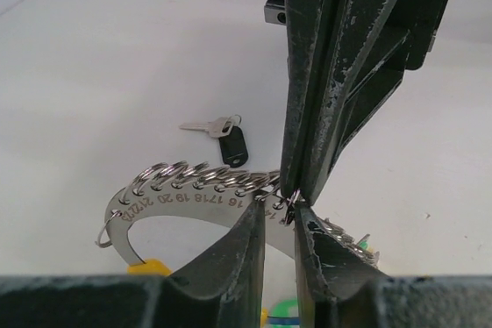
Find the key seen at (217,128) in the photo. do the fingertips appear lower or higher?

In the photo, the fingertips appear lower than the key seen at (217,128).

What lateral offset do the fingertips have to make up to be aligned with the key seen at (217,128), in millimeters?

Close to 58 millimeters to the left.

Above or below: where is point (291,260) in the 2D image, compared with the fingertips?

In the 2D image, point (291,260) is below the fingertips.

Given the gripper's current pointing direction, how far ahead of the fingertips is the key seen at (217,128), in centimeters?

That'd be 16.4 centimeters.

